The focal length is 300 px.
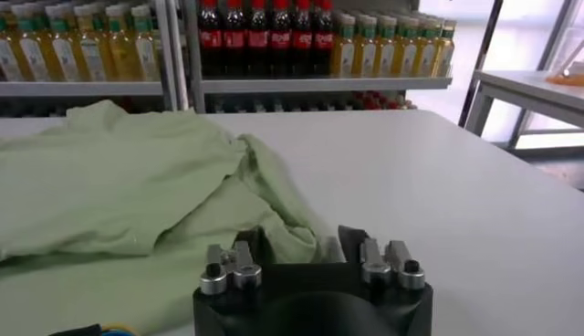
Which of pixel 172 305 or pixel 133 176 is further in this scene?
pixel 133 176

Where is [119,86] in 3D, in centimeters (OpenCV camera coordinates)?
(-52.2, -25.3, 89.2)

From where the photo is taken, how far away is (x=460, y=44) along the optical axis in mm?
1551

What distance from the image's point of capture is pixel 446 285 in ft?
0.671

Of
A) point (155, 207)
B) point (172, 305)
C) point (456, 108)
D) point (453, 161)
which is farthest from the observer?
point (456, 108)

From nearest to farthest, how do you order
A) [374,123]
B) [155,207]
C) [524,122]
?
[155,207] < [374,123] < [524,122]

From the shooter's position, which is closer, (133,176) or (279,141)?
(133,176)

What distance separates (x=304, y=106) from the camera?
1.236m

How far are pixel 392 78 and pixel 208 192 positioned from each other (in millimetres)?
935

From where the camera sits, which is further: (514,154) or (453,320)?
(514,154)

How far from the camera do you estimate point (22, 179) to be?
29.2cm

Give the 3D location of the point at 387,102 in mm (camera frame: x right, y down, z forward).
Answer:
(369, -277, 1215)

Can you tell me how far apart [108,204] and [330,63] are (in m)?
0.906

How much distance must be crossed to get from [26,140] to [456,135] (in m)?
0.554

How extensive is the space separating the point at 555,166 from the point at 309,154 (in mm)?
2529

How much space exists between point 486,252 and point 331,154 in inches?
7.37

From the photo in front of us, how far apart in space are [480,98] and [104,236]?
3.507 ft

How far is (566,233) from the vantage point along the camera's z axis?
257 millimetres

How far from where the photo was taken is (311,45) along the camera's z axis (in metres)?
0.980

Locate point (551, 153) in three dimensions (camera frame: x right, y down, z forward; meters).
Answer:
(1.916, -0.134, 2.244)

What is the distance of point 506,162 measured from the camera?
36.8cm

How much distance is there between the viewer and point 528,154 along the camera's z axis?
2.212m

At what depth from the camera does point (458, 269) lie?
0.710 ft
